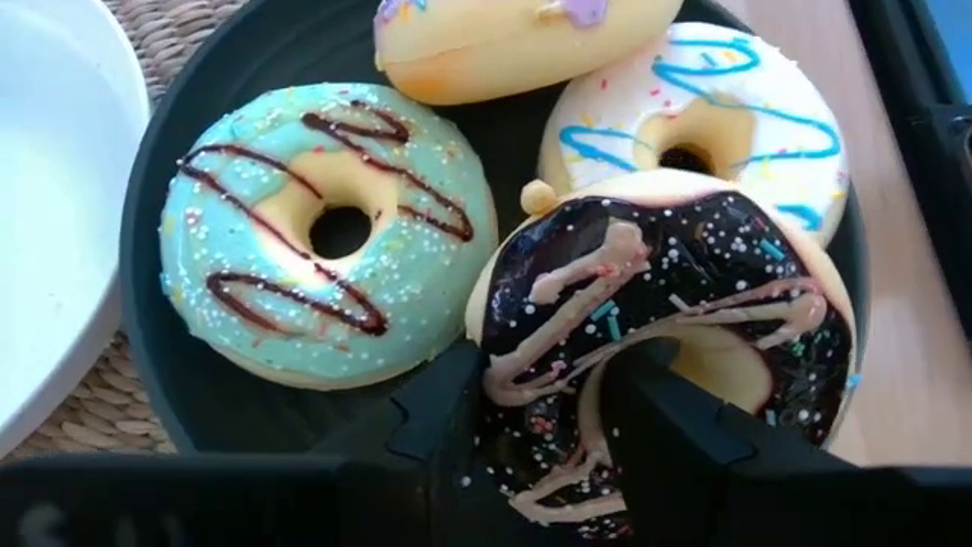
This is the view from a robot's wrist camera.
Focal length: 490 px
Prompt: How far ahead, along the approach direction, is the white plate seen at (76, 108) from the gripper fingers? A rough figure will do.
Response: 5 cm.

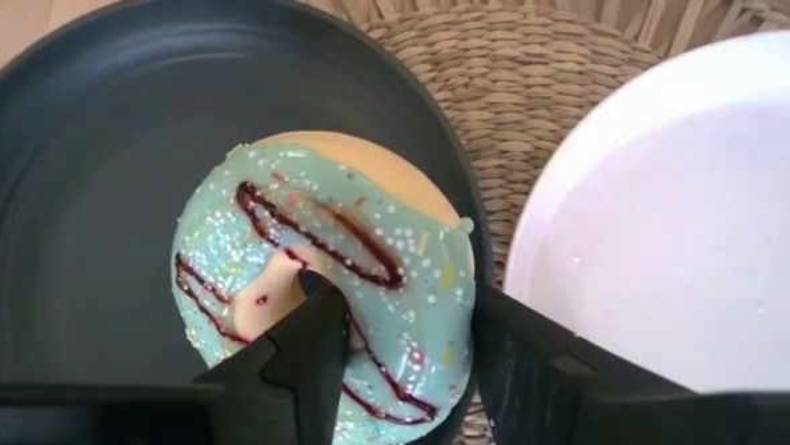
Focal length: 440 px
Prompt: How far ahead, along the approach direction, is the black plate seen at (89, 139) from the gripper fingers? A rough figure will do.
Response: 7 cm.

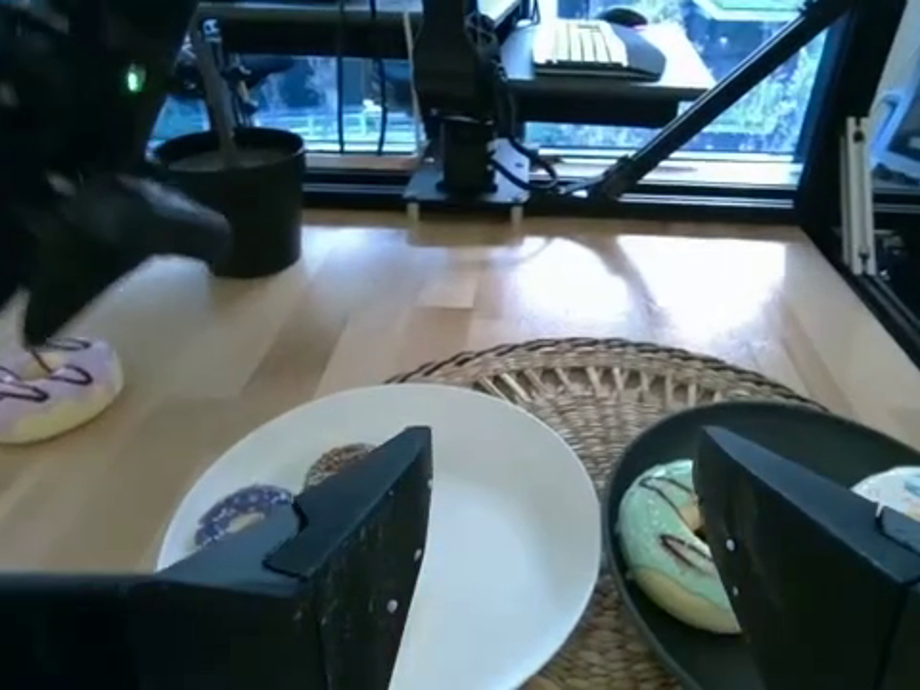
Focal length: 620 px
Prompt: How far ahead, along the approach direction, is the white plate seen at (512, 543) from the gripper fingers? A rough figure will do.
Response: 14 cm.

